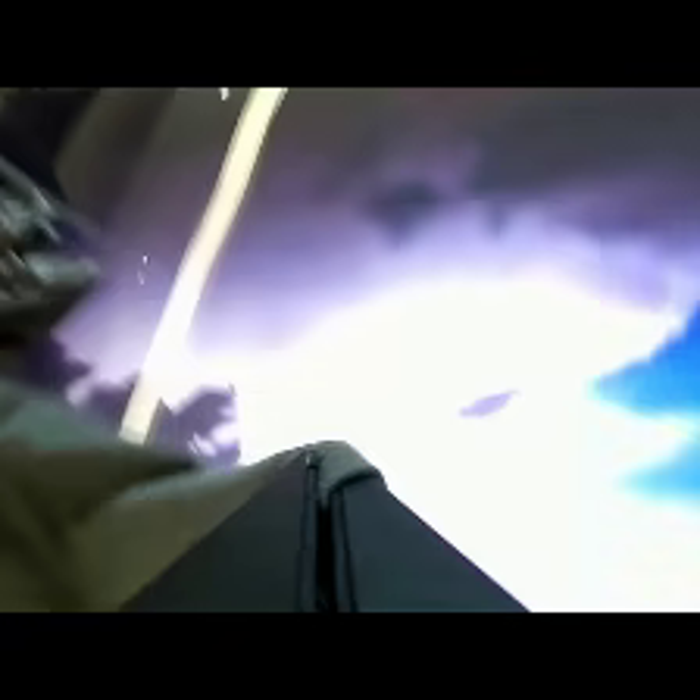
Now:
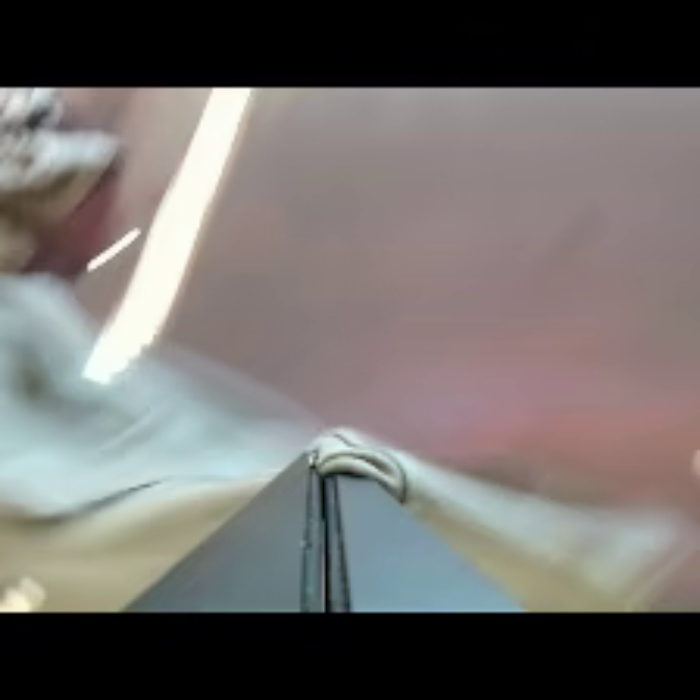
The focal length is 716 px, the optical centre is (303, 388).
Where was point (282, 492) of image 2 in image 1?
on the gripper
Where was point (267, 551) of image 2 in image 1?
on the gripper
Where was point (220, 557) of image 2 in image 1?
on the gripper
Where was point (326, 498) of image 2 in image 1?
on the gripper
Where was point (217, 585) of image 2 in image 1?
on the gripper
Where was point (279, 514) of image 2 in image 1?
on the gripper
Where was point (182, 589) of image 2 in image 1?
on the gripper
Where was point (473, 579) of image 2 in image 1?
on the gripper
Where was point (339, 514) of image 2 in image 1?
on the gripper
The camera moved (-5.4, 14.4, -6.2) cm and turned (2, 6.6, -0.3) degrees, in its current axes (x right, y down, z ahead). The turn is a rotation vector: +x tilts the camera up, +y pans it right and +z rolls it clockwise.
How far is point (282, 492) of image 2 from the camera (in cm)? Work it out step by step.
Same point in image 1: it moves with the camera, so can't triangulate
Depth by eye ≈ 14.0 cm
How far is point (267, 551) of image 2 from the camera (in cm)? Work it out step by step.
Same point in image 1: it moves with the camera, so can't triangulate
Depth by eye ≈ 11.4 cm
